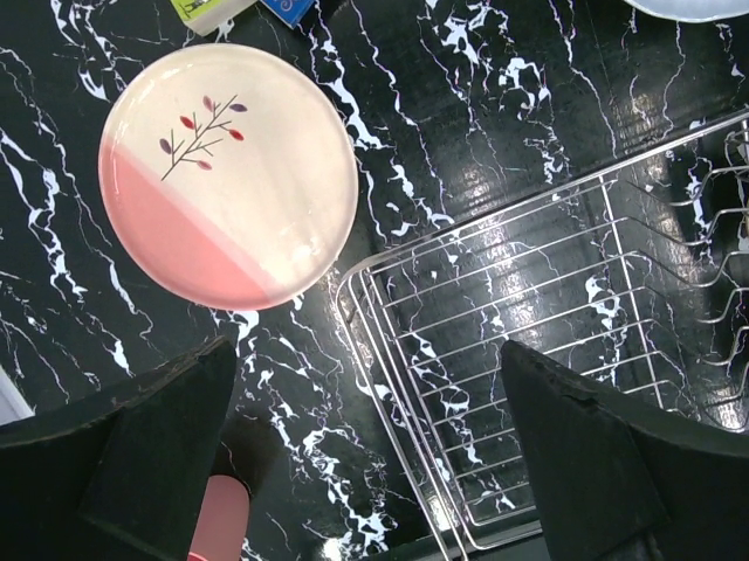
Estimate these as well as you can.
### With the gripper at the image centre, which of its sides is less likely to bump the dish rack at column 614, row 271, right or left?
Left

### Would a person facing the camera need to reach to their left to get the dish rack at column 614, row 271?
Yes

